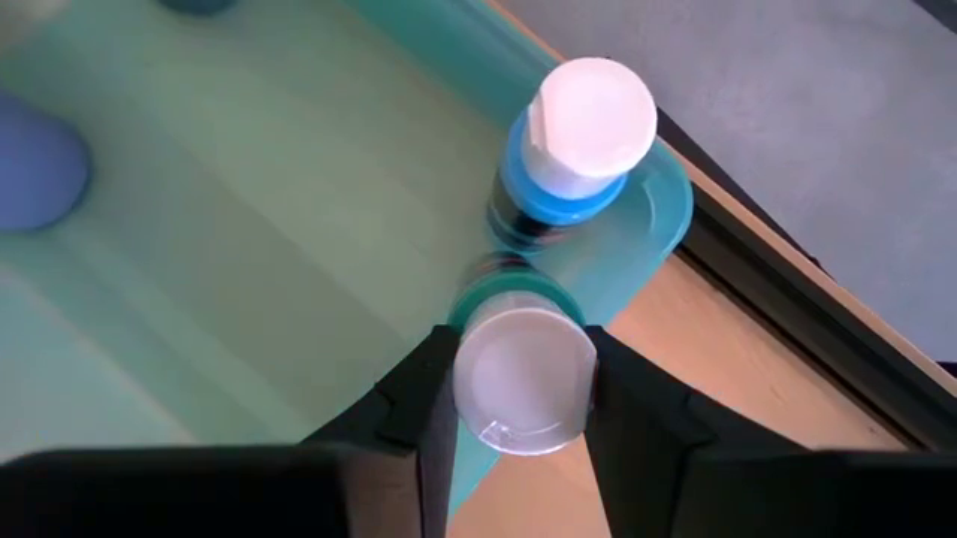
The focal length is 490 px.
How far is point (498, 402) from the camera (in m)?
0.086
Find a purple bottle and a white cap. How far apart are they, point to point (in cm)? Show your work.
Purple bottle: pixel (45, 156), depth ≈ 17.3 cm
White cap: pixel (592, 114), depth ≈ 9.6 cm
Difference across the image ≈ 17.9 cm
Depth difference = 17.3 - 9.6 = 7.7 cm
Total distance = √(difference across the image² + depth difference²) = √(17.9² + 7.7²) = 19.5 cm
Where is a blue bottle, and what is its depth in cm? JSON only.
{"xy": [579, 142], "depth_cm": 9.6}
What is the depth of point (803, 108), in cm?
113.1
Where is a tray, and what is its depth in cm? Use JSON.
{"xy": [241, 281], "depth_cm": 19.4}
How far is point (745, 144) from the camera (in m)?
1.117
